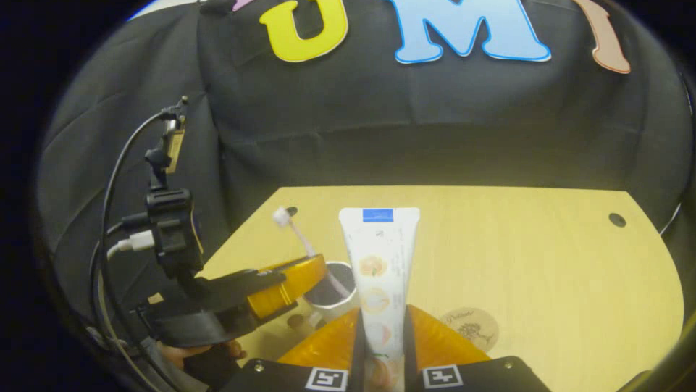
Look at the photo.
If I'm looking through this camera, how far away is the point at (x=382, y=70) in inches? The z-distance from the camera to the point at (x=382, y=70) is 20.2 in.
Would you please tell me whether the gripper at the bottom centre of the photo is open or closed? It is closed around a tube, with its fingers held slightly apart by it.
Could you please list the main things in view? In view are a wooden table, a tube, a cup, a toothbrush, a round coaster, two grippers, a dark curtain and some large colourful letters.
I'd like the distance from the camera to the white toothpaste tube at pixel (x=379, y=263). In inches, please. Measured from the camera, the white toothpaste tube at pixel (x=379, y=263) is 4.3 in away.
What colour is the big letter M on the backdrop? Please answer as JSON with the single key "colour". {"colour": "blue"}
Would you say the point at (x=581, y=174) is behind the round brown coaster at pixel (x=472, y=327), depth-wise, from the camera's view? yes
